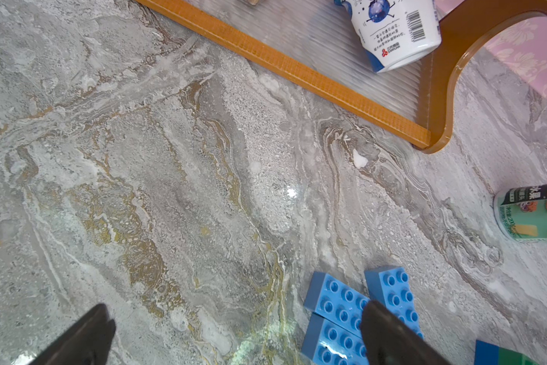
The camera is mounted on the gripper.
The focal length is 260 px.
fingertip-to-blueberry cup @ (386, 17) distance (centimeters) = 30.3
Euclidean distance to the green-labelled tin @ (531, 215) from fingertips (centimeters) = 39.5
